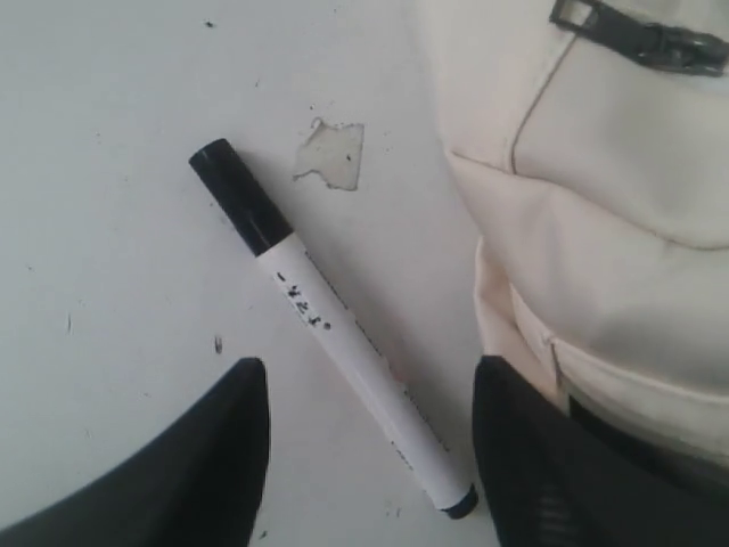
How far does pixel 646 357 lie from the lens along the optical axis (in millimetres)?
107

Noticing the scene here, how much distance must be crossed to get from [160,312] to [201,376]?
0.073 ft

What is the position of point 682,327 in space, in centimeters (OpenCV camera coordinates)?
(5.6, 1.4, 9.8)

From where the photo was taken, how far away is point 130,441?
0.525ft

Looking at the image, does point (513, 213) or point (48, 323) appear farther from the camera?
point (48, 323)

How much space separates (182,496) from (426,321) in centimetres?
12.0

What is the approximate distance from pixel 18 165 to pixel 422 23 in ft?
0.39

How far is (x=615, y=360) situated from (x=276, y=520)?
0.11 meters

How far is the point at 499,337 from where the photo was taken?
0.17 metres

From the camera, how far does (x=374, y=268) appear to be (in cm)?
17.8

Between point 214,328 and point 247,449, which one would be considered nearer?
point 247,449

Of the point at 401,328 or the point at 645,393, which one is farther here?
the point at 401,328

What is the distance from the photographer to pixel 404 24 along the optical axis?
0.18 m

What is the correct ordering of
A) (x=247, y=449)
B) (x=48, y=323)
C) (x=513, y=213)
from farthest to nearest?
1. (x=48, y=323)
2. (x=513, y=213)
3. (x=247, y=449)

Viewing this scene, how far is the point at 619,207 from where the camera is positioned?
0.369ft

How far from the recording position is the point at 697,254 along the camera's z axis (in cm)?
10.2

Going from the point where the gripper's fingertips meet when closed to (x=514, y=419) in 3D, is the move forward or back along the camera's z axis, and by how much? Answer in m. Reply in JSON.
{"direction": "back", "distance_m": 0.029}

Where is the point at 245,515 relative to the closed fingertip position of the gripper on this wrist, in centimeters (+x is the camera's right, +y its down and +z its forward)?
(-2.2, 1.5, -2.0)

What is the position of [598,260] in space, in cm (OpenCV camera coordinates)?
(4.7, 0.2, 11.2)

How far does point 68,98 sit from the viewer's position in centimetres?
16.0

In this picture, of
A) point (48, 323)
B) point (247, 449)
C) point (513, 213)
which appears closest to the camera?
point (247, 449)

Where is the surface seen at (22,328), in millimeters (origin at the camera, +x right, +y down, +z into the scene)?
(-93, 22, 155)

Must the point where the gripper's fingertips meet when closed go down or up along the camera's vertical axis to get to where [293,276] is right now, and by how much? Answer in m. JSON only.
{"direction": "up", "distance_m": 0.024}

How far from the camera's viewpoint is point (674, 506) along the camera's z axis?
6.6cm

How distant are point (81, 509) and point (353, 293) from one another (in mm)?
115

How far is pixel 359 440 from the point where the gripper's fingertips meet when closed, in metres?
0.06

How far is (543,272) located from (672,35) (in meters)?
0.06
